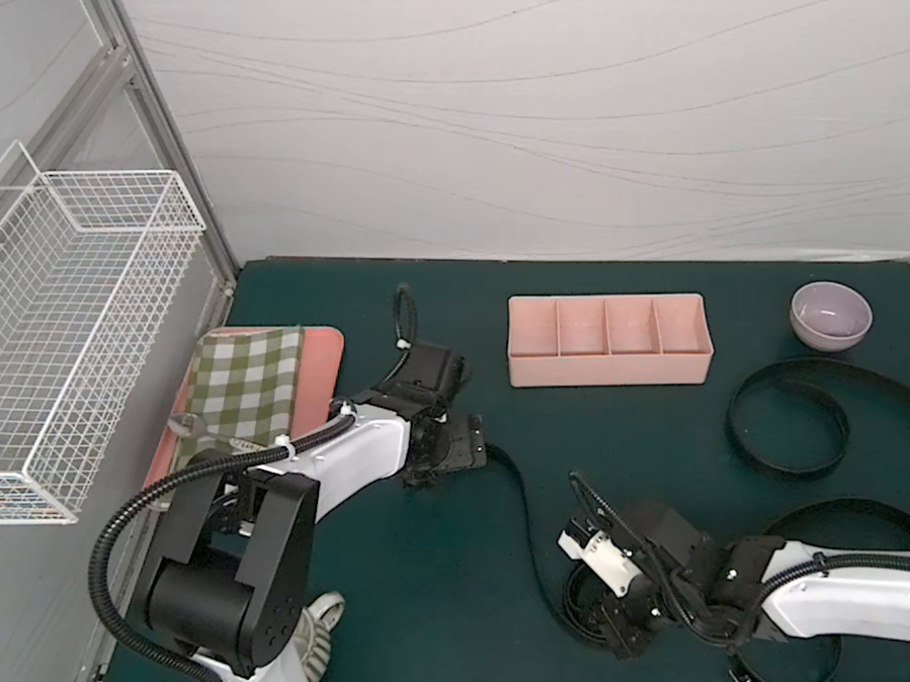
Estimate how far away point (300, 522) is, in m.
0.490
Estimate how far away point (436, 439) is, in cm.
74.5
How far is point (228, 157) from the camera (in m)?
1.099
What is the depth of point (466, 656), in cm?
83.2
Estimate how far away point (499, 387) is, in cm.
108.4
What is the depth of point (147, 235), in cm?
71.0
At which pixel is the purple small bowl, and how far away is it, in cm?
(834, 315), 113.5 cm
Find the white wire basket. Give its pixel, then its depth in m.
(3, 372), 0.701 m
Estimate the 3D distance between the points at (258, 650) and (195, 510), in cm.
10.2
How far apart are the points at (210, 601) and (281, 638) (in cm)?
5.4
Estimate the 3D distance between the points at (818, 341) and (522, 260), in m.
0.493
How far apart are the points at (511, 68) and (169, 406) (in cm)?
67.1
